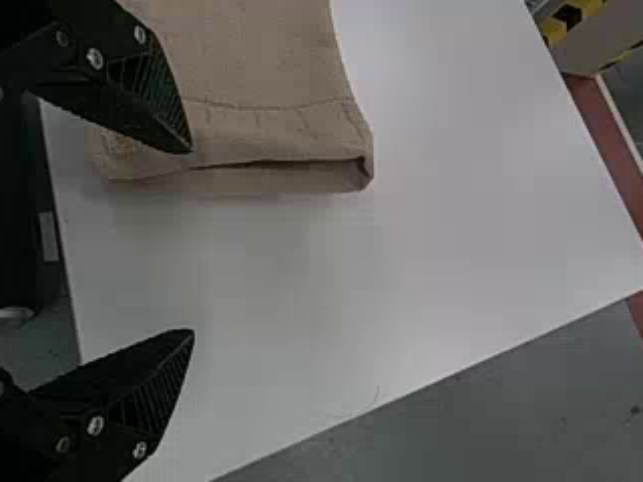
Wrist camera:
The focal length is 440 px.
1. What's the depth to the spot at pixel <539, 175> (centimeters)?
I'd estimate 45.1cm.
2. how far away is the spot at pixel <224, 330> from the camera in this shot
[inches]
The camera is 10.2in from the spot at pixel <224, 330>.
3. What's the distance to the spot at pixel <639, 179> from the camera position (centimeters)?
The depth is 258.7cm.
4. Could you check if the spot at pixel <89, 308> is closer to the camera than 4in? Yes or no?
No.
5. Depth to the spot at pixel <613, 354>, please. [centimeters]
196.4cm.
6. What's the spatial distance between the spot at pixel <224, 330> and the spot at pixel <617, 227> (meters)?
About 0.464m.
